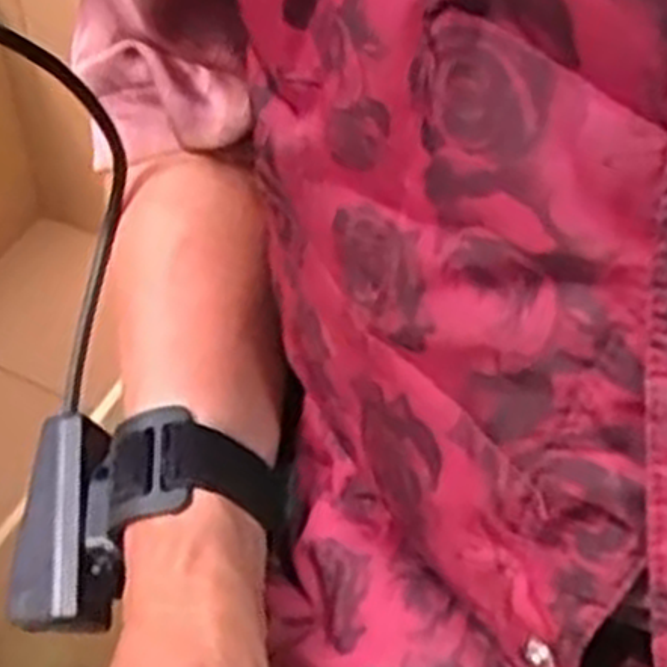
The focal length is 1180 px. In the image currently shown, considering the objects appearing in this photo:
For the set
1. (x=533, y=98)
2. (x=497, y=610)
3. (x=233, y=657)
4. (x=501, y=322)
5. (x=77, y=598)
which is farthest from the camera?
(x=77, y=598)

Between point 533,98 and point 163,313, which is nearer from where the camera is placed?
point 533,98

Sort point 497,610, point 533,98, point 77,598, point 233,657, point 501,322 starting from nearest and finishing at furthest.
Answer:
point 533,98 < point 501,322 < point 497,610 < point 233,657 < point 77,598

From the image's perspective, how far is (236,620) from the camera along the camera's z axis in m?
0.332

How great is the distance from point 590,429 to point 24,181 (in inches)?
48.41

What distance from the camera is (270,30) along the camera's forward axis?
27.9cm

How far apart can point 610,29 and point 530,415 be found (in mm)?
85

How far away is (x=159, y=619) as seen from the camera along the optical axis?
1.089 ft

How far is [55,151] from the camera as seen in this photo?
140.1cm

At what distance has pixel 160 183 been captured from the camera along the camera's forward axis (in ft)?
1.359

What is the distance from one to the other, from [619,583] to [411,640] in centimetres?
9.4

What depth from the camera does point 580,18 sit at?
207mm

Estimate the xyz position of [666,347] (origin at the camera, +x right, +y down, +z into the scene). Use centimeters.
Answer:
(6.0, 0.2, 22.1)

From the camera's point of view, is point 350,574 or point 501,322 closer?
point 501,322

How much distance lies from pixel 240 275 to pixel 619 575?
18.7cm

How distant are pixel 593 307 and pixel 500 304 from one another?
20 millimetres

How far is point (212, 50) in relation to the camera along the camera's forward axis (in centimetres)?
34.3

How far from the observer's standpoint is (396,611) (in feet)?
1.113

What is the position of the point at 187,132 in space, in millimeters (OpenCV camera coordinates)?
(-49, -68, 393)

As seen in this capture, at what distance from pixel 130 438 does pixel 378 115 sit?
0.155 meters

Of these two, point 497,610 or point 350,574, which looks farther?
point 350,574

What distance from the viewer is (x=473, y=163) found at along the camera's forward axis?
0.237 meters

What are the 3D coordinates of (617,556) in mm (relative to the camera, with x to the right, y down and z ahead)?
(59, 46, 253)
